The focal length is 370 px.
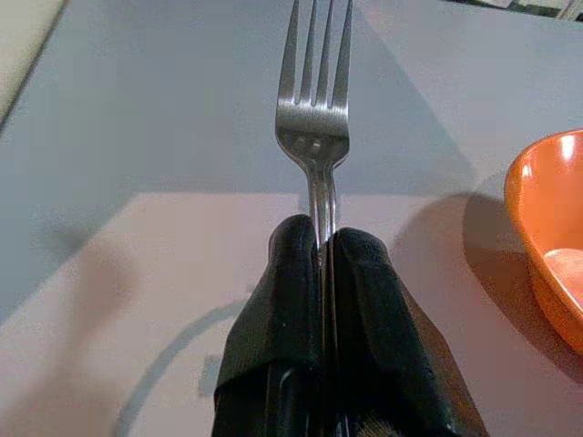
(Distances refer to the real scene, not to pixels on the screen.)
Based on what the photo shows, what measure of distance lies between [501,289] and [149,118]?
258 mm

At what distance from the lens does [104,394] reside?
0.476 ft

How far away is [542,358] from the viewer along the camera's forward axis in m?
0.188

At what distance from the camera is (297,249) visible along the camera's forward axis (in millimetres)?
82

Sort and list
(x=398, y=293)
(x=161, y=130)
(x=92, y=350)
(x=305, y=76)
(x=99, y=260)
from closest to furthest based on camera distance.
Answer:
(x=398, y=293), (x=305, y=76), (x=92, y=350), (x=99, y=260), (x=161, y=130)

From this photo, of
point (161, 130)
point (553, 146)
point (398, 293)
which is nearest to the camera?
point (398, 293)

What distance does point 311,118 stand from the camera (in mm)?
126

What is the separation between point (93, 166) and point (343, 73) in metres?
0.172

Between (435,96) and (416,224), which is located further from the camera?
(435,96)

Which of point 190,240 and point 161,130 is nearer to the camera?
point 190,240

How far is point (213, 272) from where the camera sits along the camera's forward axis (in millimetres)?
191

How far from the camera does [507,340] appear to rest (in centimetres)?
19.2

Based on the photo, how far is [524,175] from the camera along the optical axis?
0.205 metres

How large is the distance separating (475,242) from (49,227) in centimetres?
24.7

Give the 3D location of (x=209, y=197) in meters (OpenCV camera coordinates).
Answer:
(-0.052, -0.012, 0.226)

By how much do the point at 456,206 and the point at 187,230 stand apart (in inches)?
7.09

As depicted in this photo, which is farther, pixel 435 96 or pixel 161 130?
pixel 435 96

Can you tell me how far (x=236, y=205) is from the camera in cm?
22.5

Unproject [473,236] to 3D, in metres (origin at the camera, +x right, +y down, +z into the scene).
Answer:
(0.115, 0.013, 0.238)

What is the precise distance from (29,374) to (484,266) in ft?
0.768

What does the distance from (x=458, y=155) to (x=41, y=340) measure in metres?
0.300

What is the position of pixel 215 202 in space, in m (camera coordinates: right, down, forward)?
(-0.048, -0.009, 0.224)

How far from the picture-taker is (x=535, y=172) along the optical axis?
0.210 meters
